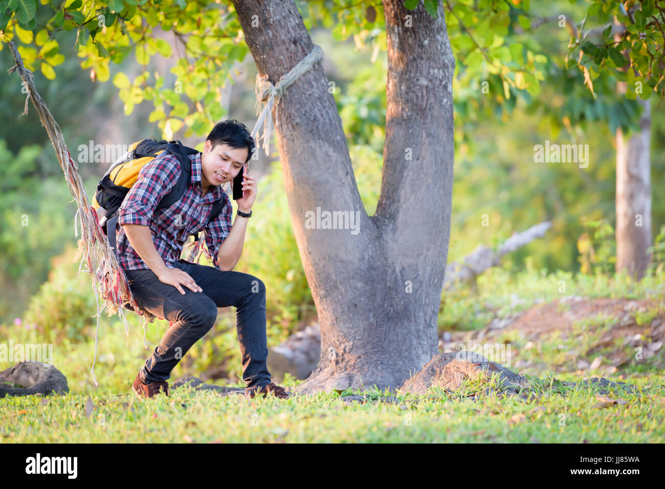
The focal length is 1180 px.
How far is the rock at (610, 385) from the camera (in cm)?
743.0
